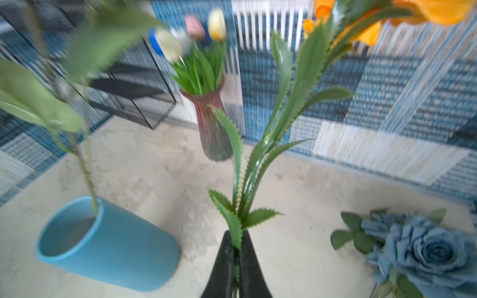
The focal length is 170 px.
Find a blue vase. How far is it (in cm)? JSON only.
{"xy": [111, 247], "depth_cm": 20.8}
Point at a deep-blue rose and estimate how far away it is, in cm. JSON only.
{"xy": [429, 252], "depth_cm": 21.0}
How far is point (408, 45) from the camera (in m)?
0.255
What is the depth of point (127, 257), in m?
0.231
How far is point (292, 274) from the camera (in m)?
0.313
